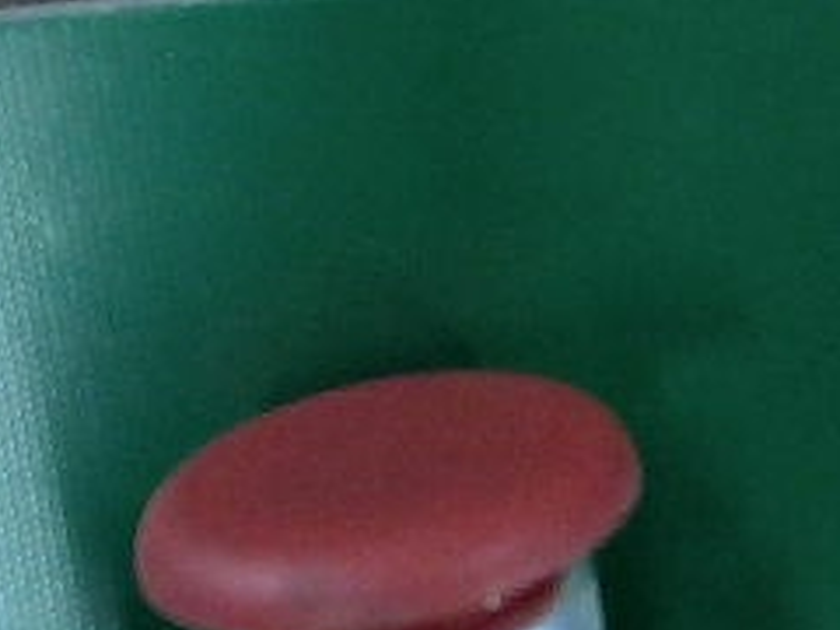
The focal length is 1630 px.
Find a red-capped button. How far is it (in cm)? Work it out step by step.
Pixel: (383, 519)
Edges: (139, 560), (637, 481)
Size in the image = sqrt((637 - 139)^2 + (560 - 481)^2) = 504 px
True size: about 4.1 cm
Distance = focal length * true size / size in the image = 1630 * 4.1 / 504 = 13.3 cm
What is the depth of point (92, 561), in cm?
14.9
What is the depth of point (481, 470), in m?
0.128
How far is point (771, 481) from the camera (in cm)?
14.4
